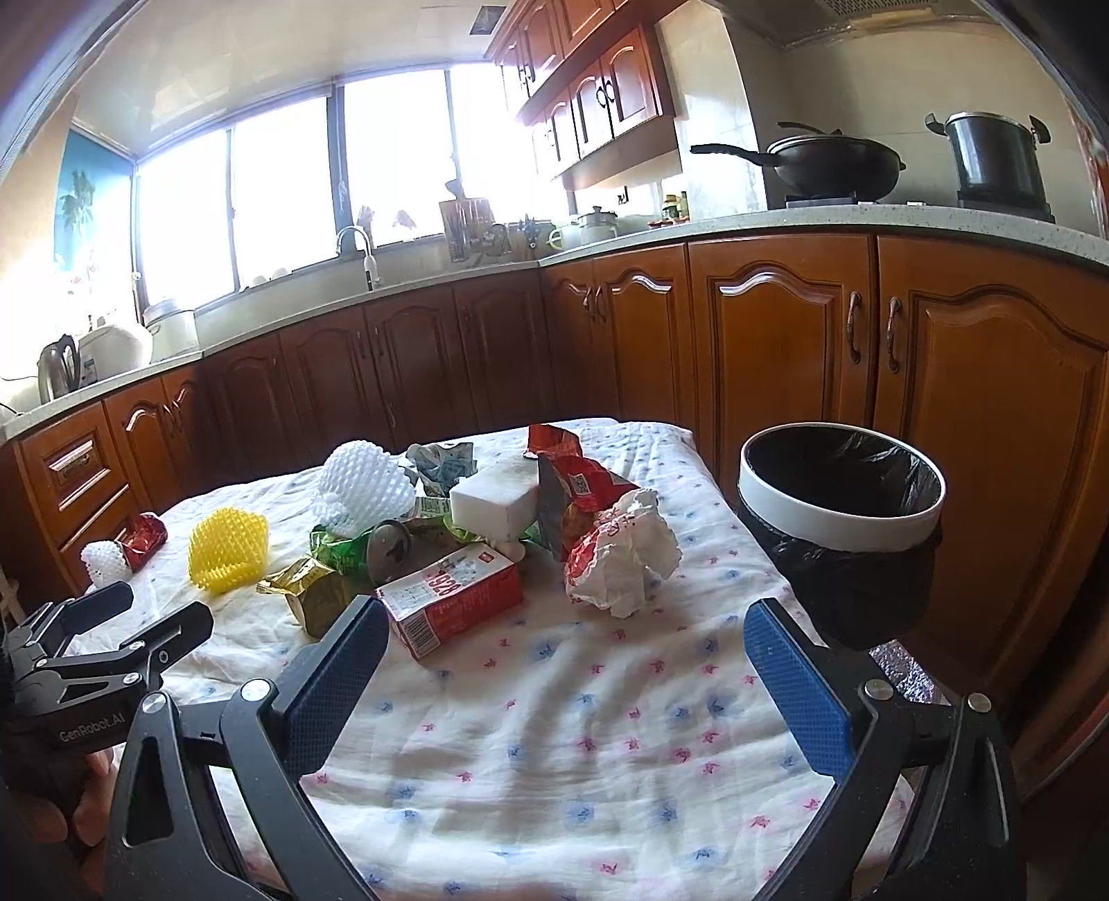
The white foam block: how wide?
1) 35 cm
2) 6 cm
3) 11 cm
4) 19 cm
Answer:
2) 6 cm
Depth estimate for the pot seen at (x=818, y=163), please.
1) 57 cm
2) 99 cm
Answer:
1) 57 cm
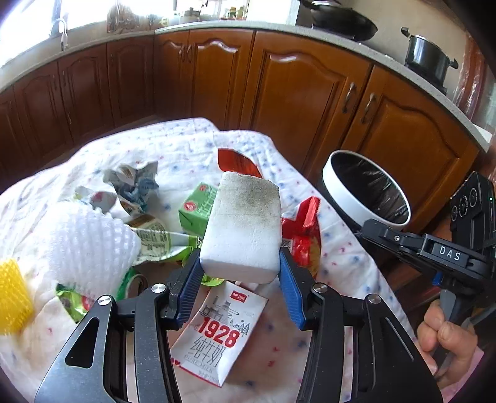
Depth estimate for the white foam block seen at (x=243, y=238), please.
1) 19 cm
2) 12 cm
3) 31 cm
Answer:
2) 12 cm
